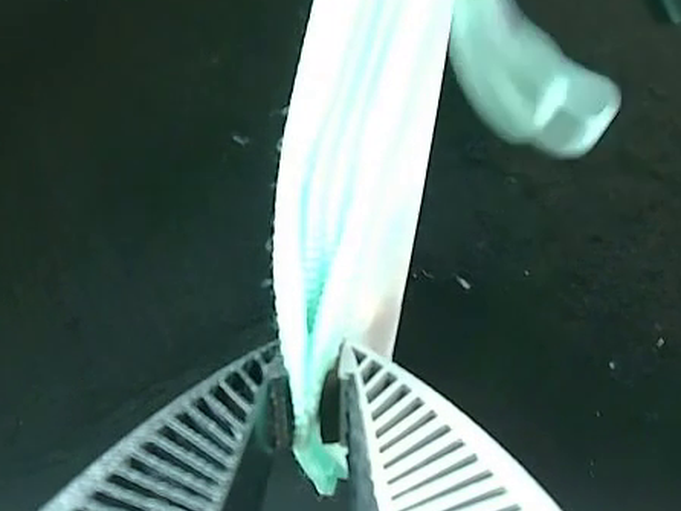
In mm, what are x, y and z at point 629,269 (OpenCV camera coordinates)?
(126, 6, 296)

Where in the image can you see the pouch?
(362,183)

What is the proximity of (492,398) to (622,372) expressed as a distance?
0.182 ft

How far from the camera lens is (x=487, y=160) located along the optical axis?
1.068ft

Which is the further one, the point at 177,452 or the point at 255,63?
the point at 255,63

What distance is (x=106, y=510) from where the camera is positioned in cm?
9.1

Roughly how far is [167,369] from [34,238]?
115 millimetres

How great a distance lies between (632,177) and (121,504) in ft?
0.893

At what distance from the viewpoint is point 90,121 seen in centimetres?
39.0

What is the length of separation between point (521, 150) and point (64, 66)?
263 millimetres

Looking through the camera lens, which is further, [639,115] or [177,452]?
[639,115]

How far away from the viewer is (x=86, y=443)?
0.348 metres

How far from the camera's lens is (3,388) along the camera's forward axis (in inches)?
14.67

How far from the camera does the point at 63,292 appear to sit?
37.3cm

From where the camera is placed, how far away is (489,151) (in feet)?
1.070

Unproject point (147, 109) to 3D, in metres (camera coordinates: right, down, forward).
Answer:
(-0.105, -0.080, 0.381)

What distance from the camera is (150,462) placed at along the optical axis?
10.0cm
